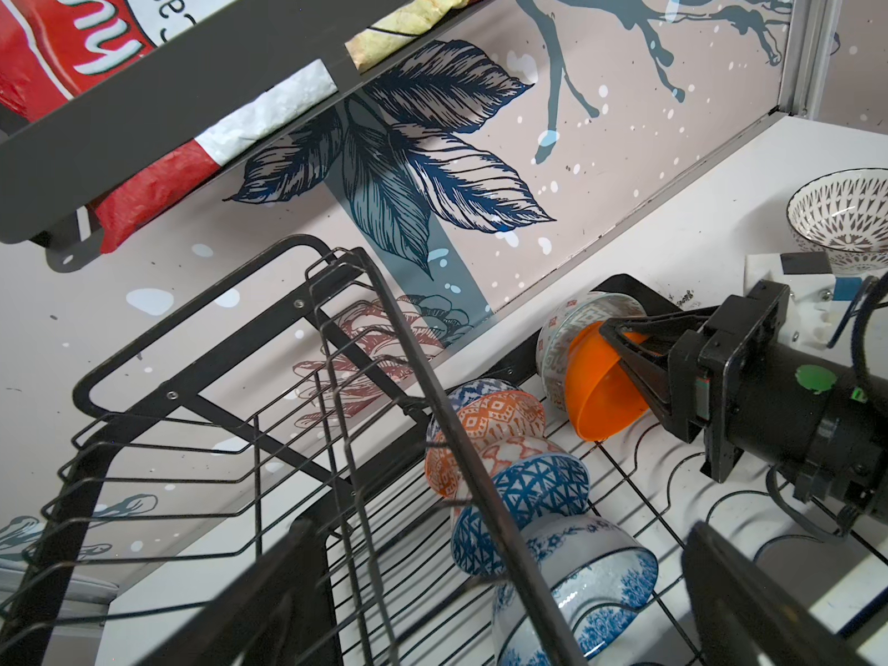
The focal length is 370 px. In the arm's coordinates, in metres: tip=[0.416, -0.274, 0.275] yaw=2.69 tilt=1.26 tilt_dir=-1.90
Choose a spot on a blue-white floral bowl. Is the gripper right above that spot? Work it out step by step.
Blue-white floral bowl: at (585, 546)
Where the gripper would land: (510, 556)
Gap right in the picture: about 0.003 m
Gap up in the picture: about 0.036 m
Picture right, in the arm's axes = (cos(yaw), sin(yaw)) = (cos(2.69), sin(2.69)) = (-0.900, 0.436)
Picture up, in the arm's axes = (-sin(yaw), cos(yaw)) = (-0.436, -0.900)
Move = gap right * picture right + gap up * picture up = 0.003 * (-0.900, 0.436) + 0.036 * (-0.436, -0.900) = (-0.018, -0.031) m
Goal = tip + move = (0.416, -0.274) + (-0.018, -0.031) = (0.398, -0.305) m
Length of the move = sqrt((-0.018)^2 + (-0.031)^2) = 0.036 m
Lined up (within 0.02 m)? 0.036 >= 0.02, so no
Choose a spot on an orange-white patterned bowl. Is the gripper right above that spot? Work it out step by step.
Orange-white patterned bowl: at (504, 414)
Where the gripper would land: (510, 556)
Gap right in the picture: about -0.049 m
Gap up in the picture: about 0.136 m
Picture right, in the arm's axes = (cos(yaw), sin(yaw)) = (cos(2.69), sin(2.69)) = (-0.900, 0.436)
Picture up, in the arm's axes = (-sin(yaw), cos(yaw)) = (-0.436, -0.900)
Move = gap right * picture right + gap up * picture up = -0.049 * (-0.900, 0.436) + 0.136 * (-0.436, -0.900) = (-0.015, -0.144) m
Goal = tip + move = (0.416, -0.274) + (-0.015, -0.144) = (0.401, -0.418) m
Length of the move = sqrt((-0.015)^2 + (-0.144)^2) = 0.145 m
Lined up (within 0.02 m)? 0.145 >= 0.02, so no
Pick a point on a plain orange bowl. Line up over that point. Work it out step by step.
Plain orange bowl: at (604, 400)
Where the gripper would land: (510, 556)
Gap right in the picture: about 0.030 m
Gap up in the picture: about 0.147 m
Picture right, in the arm's axes = (cos(yaw), sin(yaw)) = (cos(2.69), sin(2.69)) = (-0.900, 0.436)
Picture up, in the arm's axes = (-sin(yaw), cos(yaw)) = (-0.436, -0.900)
Move = gap right * picture right + gap up * picture up = 0.030 * (-0.900, 0.436) + 0.147 * (-0.436, -0.900) = (-0.091, -0.119) m
Goal = tip + move = (0.416, -0.274) + (-0.091, -0.119) = (0.325, -0.393) m
Length of the move = sqrt((-0.091)^2 + (-0.119)^2) = 0.150 m
Already lined up (within 0.02 m)? 0.150 >= 0.02, so no
